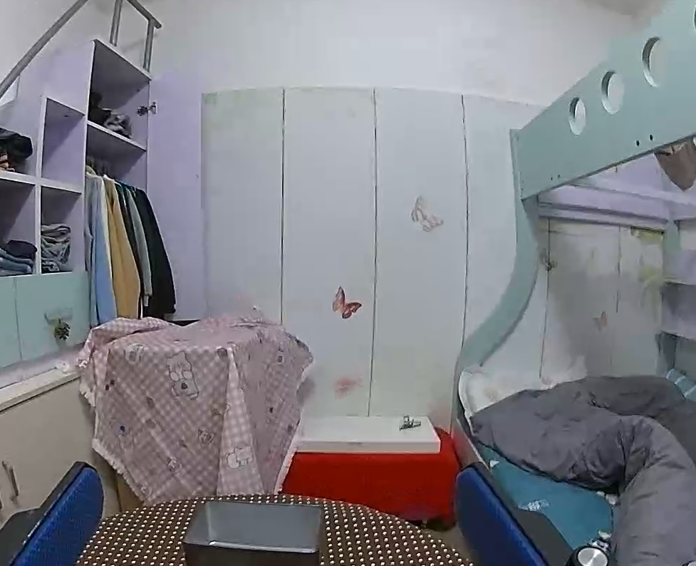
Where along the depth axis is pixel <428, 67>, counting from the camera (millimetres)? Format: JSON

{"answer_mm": 1854}

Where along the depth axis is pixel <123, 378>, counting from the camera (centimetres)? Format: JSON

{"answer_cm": 114.8}

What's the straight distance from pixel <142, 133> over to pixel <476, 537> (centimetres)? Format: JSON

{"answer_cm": 205.1}

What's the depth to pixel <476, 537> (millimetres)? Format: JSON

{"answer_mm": 95}

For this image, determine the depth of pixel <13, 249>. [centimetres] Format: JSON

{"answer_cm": 97.3}

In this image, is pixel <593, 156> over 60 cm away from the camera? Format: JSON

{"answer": true}

